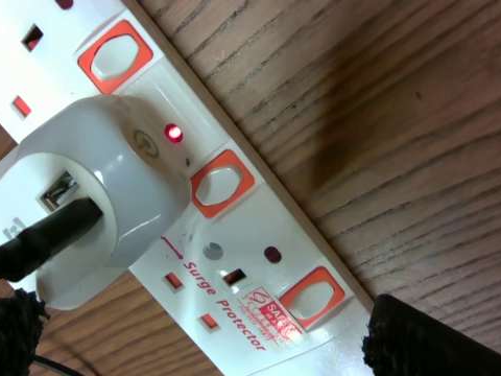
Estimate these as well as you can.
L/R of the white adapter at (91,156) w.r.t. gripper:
left
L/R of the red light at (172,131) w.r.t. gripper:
left
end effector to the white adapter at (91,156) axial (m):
0.01
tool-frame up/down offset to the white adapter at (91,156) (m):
up: 0.04
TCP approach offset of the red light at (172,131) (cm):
4
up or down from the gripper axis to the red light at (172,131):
up
